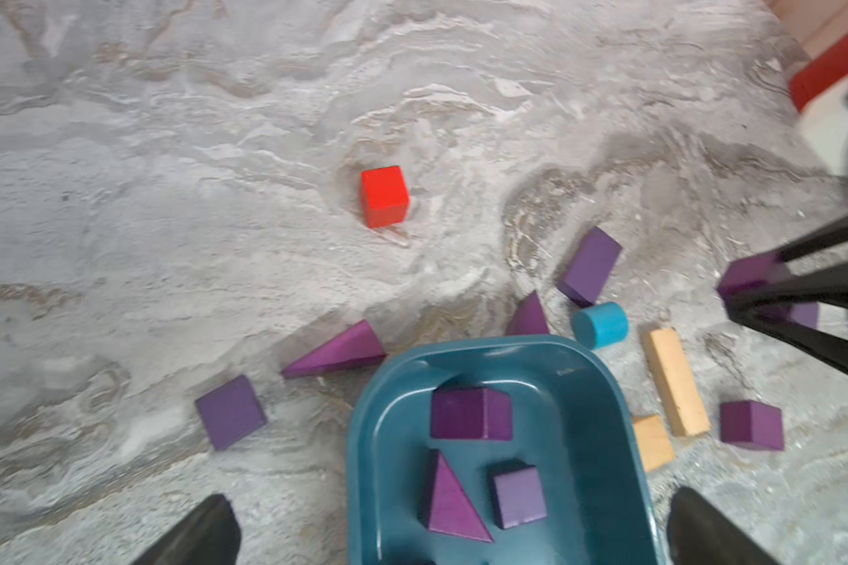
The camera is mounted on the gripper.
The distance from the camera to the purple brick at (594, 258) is 13.6 in.
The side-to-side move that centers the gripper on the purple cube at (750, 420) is 8.6 in right.
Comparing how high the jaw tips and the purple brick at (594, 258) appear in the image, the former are lower.
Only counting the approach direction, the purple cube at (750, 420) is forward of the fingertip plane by 6.8 in.
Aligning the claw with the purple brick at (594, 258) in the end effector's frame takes 4.5 in right and 2.6 in down.
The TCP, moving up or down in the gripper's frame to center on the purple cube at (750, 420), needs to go 6.0 in down.
